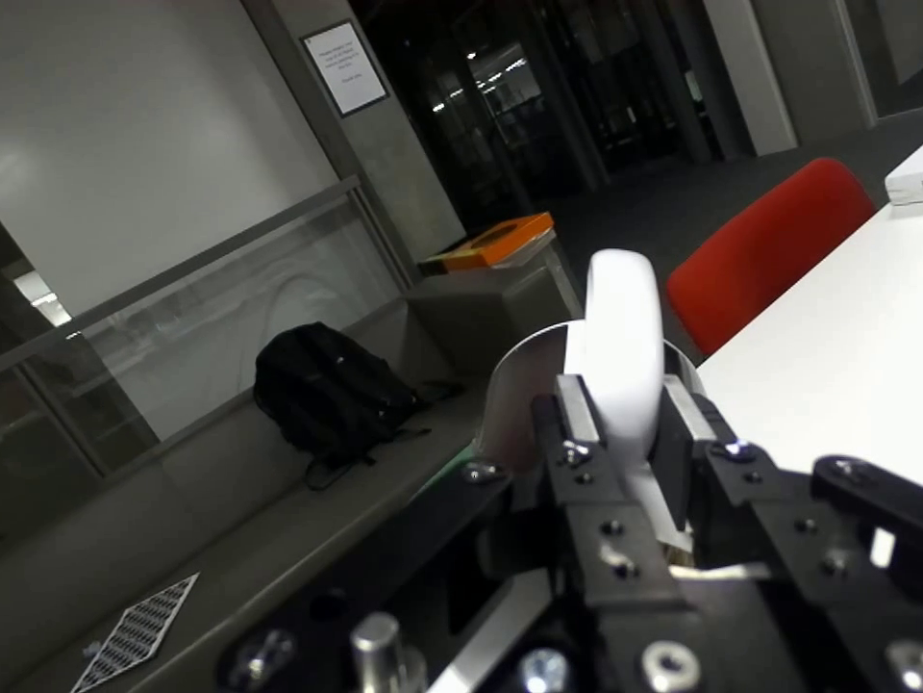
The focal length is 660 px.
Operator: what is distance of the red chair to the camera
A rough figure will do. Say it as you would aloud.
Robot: Ninety-five centimetres.
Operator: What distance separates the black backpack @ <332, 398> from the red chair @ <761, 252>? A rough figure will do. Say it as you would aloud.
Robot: One hundred twenty-five centimetres.
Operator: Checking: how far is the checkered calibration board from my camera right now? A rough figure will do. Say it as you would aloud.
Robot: One hundred forty-eight centimetres.
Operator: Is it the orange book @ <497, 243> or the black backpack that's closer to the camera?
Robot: The black backpack.
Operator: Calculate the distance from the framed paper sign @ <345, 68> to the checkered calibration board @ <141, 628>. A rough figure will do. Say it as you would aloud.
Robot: One hundred ninety-six centimetres.
